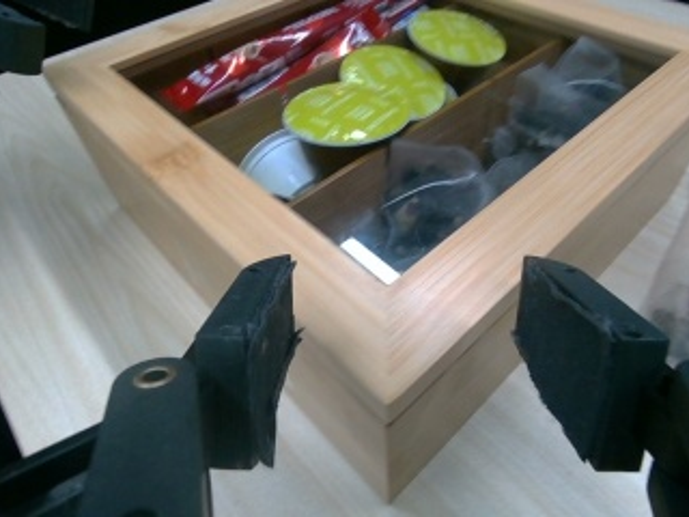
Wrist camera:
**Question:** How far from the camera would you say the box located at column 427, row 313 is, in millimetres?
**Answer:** Approx. 117 millimetres.

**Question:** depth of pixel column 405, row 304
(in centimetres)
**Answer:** Approx. 12.0 centimetres.

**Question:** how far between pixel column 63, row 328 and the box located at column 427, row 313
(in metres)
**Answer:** Approx. 0.195 metres.

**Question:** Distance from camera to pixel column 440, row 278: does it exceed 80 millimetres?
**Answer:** Yes.

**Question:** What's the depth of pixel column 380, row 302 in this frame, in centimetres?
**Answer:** Approx. 12.0 centimetres.

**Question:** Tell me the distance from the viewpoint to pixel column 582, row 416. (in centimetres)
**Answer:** Approx. 7.2 centimetres.

